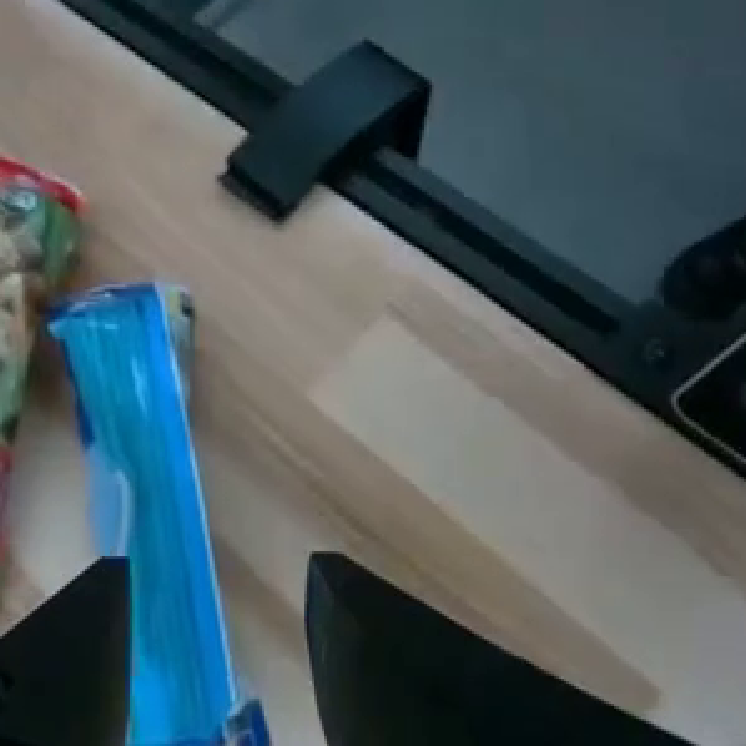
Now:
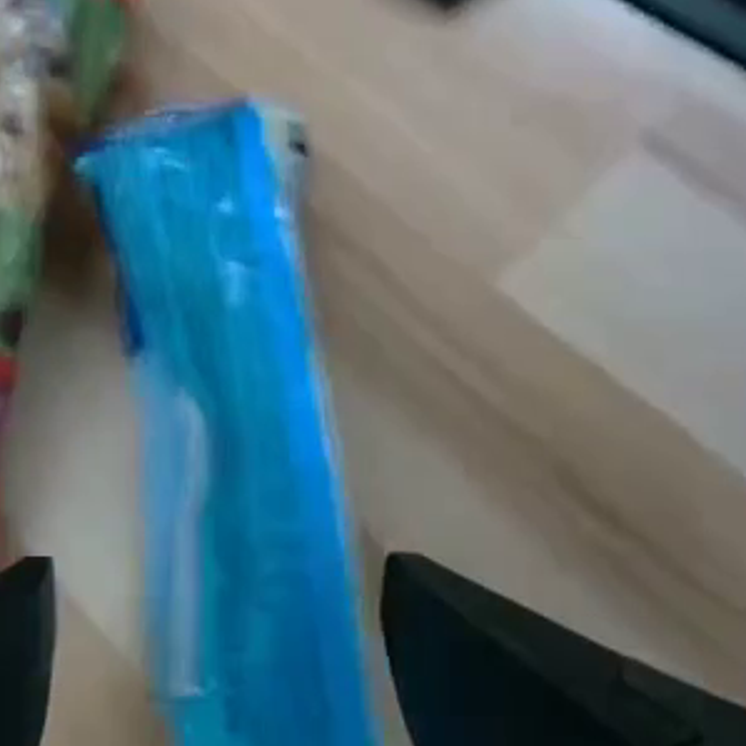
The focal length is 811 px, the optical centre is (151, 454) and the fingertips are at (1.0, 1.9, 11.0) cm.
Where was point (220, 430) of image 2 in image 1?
[138, 491]
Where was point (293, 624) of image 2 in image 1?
[180, 601]
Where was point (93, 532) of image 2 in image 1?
[63, 555]
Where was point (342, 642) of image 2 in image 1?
[208, 610]
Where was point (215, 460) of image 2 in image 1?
[136, 509]
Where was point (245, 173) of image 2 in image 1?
[151, 332]
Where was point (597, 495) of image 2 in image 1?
[361, 521]
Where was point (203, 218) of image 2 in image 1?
[127, 359]
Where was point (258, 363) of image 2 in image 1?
[160, 449]
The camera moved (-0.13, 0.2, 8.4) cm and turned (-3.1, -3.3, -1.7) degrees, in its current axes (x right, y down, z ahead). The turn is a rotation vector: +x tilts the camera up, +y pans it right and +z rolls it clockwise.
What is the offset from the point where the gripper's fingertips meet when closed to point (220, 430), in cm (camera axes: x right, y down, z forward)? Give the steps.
Match in image 1: (138, 491)
Lens distortion: small
Corrected for the turn = (138, 491) rotated by (3.1, 3.3, 1.7) degrees = (184, 447)
Parallax in x = 184 - 220 = -36 px
Pixels from centre = 184 - 151 = 33 px
Depth = (focal length * move right - pixels from centre * move ahead) / parallax = (811 * (-0.13) - 33 * 8.4) / (-36) = (-105.43 - 277.2) / (-36) = -382.63 / (-36) = 10.6 cm
Right of the camera = (x - centre x) * depth / focal length = (220 - 151) * 10.6 / 811 = 0.9 cm
Down from the camera = (y - centre y) * depth / focal length = (430 - 454) * 10.6 / 811 = -0.3 cm
Offset = (right, down, depth) - fingertips = (0.9, -0.3, 10.6) - (1.0, 1.9, 11.0) = (-0.1, -2.2, -0.4) cm
Would closing now pinch that exact spot? no
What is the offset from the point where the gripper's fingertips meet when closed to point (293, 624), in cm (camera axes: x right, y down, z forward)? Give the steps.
Match in image 1: (180, 601)
Lens distortion: small
Corrected for the turn = (180, 601) rotated by (3.1, 3.3, 1.7) degrees = (223, 558)
Parallax in x = 223 - 293 = -70 px
Pixels from centre = 223 - 151 = 72 px
Depth = (focal length * move right - pixels from centre * move ahead) / parallax = (811 * (-0.13) - 72 * 8.4) / (-70) = (-105.43 - 604.8) / (-70) = -710.23 / (-70) = 10.1 cm
Right of the camera = (x - centre x) * depth / focal length = (293 - 151) * 10.1 / 811 = 1.8 cm
Down from the camera = (y - centre y) * depth / focal length = (624 - 454) * 10.1 / 811 = 2.1 cm
Offset = (right, down, depth) - fingertips = (1.8, 2.1, 10.1) - (1.0, 1.9, 11.0) = (0.8, 0.2, -0.9) cm
Would closing now pinch that exact spot? yes
